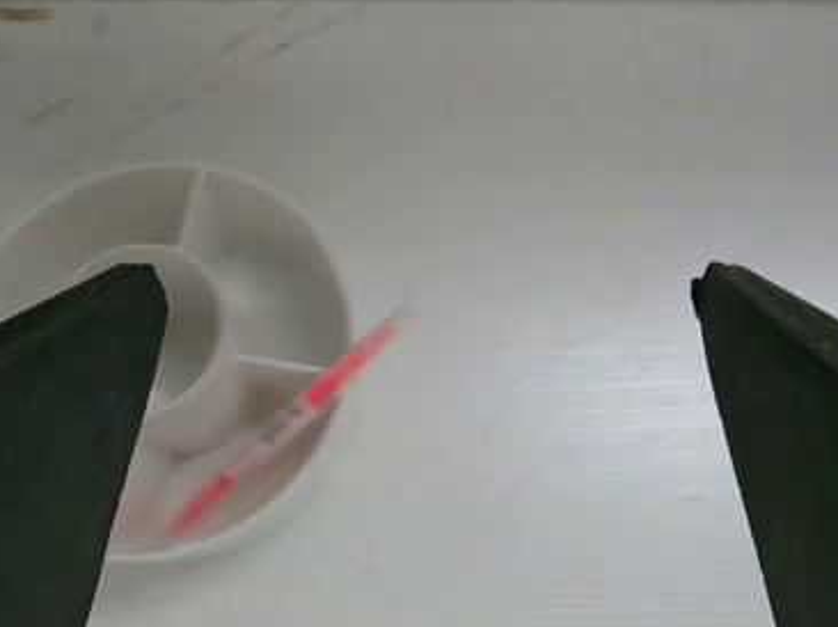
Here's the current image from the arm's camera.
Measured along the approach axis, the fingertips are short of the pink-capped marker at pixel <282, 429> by 5.5 cm.
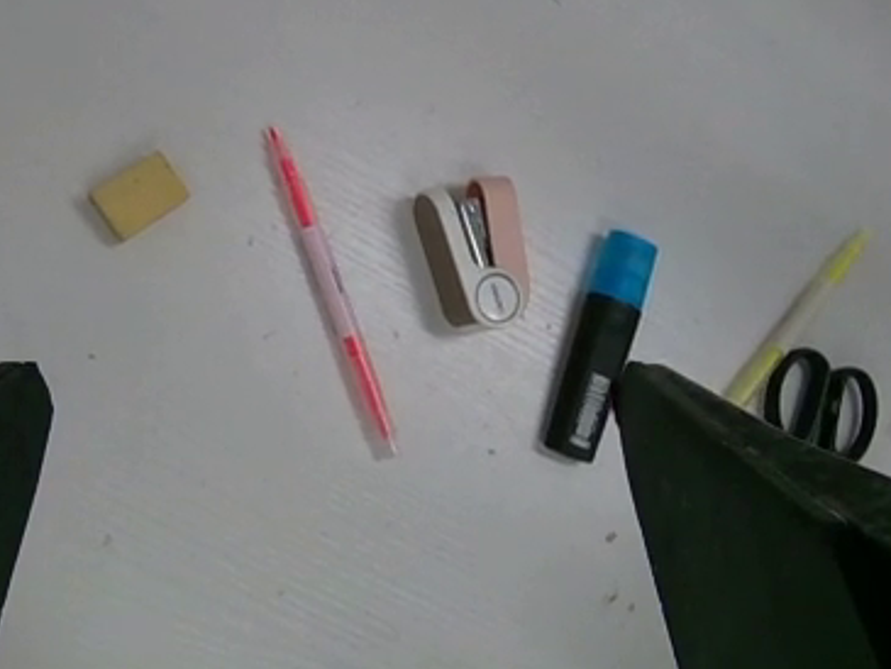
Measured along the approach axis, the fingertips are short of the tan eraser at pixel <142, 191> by 17.8 cm.
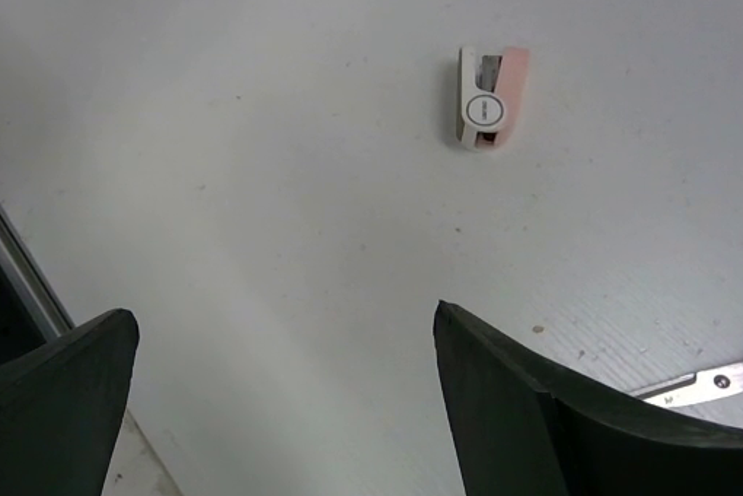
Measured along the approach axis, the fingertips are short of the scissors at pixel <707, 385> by 4.8 cm.
